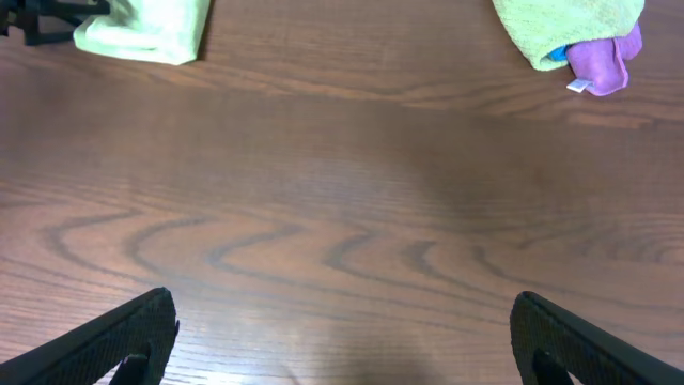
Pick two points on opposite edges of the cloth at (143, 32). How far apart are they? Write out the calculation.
Actual span ~ 16.2 cm
Edges: (74, 32), (202, 32)
Apparent span = 202 - 74 = 128 px
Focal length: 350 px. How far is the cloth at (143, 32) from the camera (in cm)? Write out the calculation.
Depth = focal length * actual span / apparent span = 350 * 16.2 / 128 = 44.3 cm
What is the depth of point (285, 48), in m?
0.491
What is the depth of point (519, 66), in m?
0.490
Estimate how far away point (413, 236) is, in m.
0.413
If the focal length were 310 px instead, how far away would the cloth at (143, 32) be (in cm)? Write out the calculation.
Depth = focal length * actual span / apparent span = 310 * 16.2 / 128 = 39.2 cm
